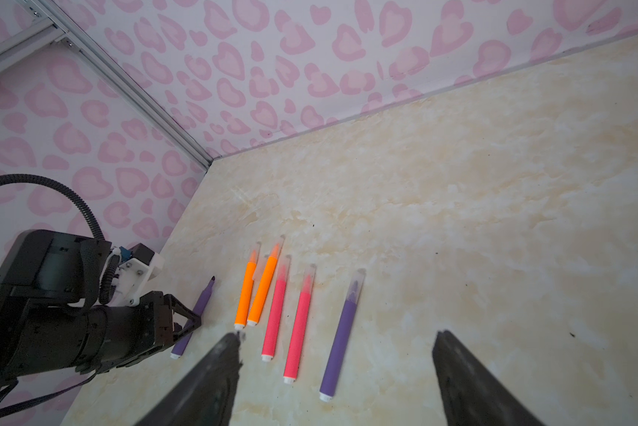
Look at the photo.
- If y increases upward from the bottom of the image, is the y of the pen cap at pixel x=358, y=278 minus the y of the purple pen at pixel x=335, y=358 positive or negative? Answer in JSON.
- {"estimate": "positive"}
- If a laser dot intended for the orange pen at pixel x=256, y=307 fell on the pen cap at pixel x=358, y=278, would the dot be off to the left or right of where it should be? Answer in JSON.
- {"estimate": "right"}
